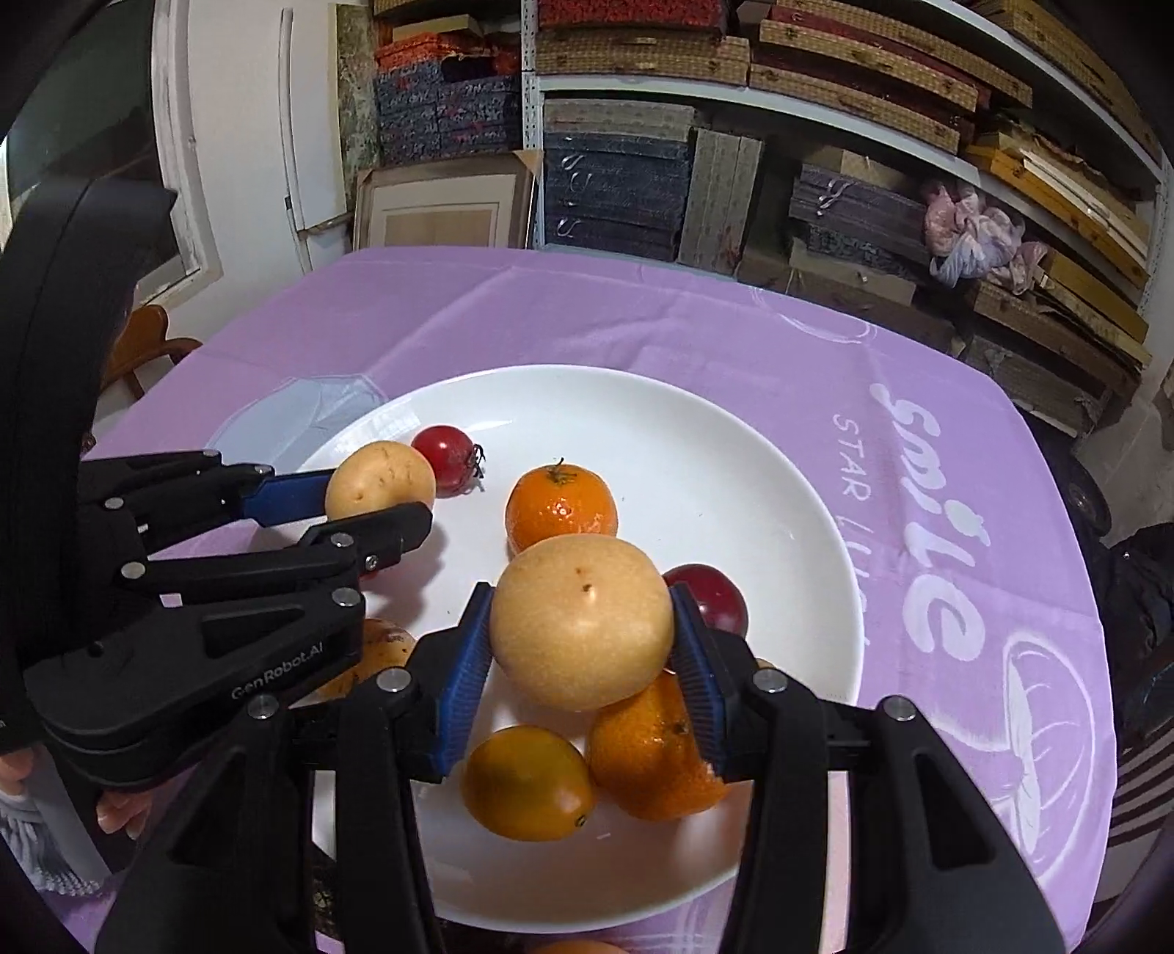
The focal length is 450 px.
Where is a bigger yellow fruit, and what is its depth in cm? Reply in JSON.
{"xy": [580, 617], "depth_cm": 9.6}
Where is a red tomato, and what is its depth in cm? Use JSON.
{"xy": [454, 459], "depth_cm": 21.0}
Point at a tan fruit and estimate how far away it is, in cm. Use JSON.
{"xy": [381, 475], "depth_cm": 14.9}
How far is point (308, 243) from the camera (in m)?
1.120
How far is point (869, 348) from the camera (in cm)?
37.7
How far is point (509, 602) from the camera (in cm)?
10.3
